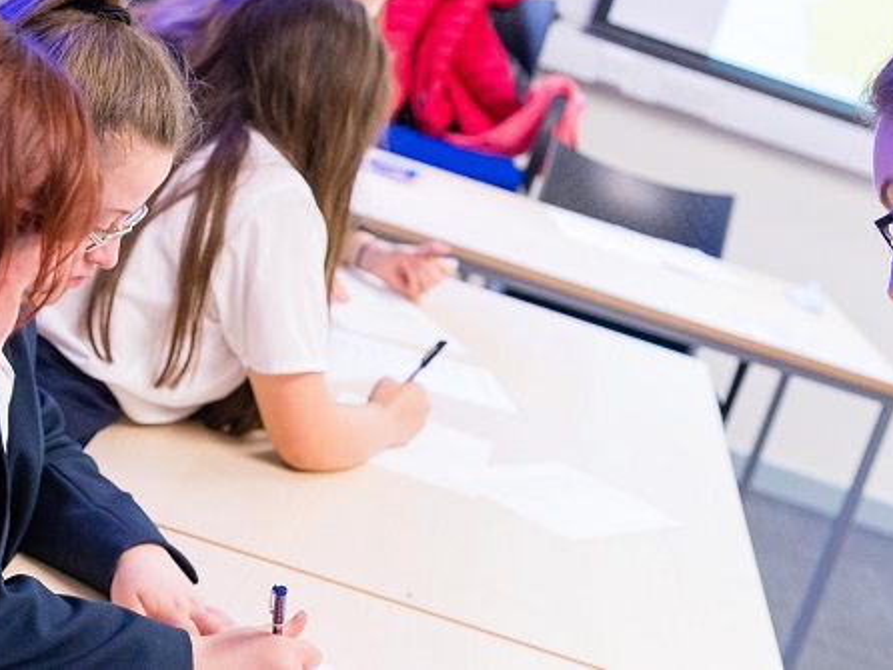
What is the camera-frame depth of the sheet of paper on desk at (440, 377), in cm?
245.7
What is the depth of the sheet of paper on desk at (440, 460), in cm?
211.3
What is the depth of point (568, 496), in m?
2.092
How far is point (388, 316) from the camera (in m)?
2.715
